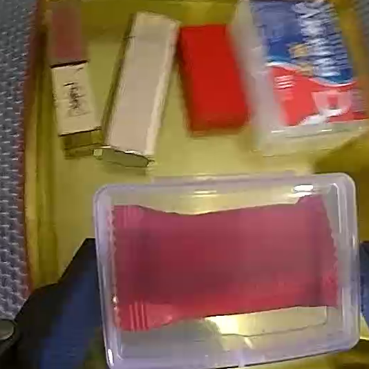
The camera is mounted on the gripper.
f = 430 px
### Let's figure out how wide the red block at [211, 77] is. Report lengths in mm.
33 mm

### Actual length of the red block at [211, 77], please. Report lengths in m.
0.064 m

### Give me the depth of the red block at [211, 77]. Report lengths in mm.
235 mm

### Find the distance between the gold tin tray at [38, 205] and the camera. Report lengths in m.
0.195 m

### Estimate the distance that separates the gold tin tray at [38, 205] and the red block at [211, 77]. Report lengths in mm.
116 mm

